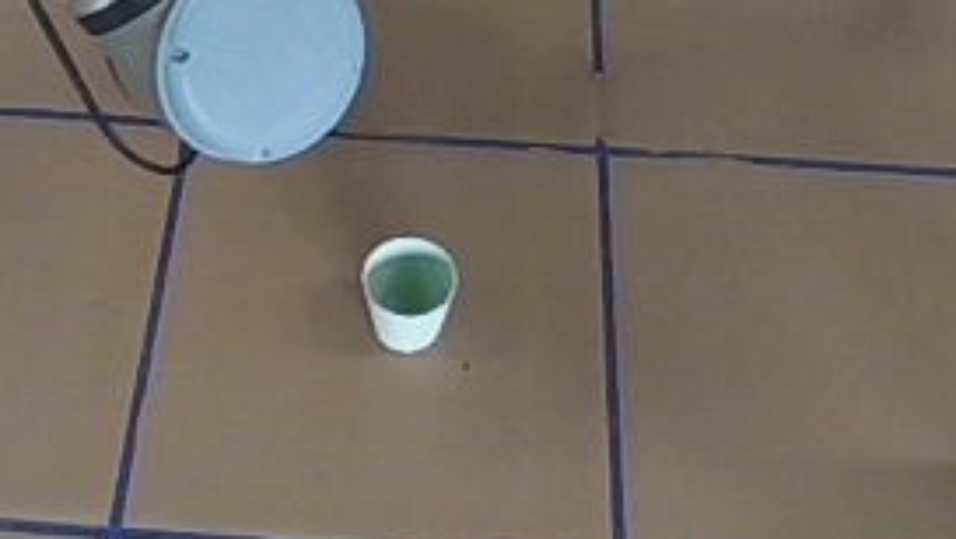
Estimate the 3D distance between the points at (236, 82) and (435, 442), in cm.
49.5
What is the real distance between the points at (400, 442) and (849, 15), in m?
0.668
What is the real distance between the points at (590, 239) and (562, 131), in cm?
12.7
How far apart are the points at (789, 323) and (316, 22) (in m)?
0.631
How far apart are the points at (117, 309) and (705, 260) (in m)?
0.527
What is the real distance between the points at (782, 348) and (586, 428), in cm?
19.2
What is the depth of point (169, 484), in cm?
104.5
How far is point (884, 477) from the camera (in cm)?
105.0
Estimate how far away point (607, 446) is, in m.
1.062
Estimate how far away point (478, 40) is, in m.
1.310
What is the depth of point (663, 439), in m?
1.070
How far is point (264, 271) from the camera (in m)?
1.155
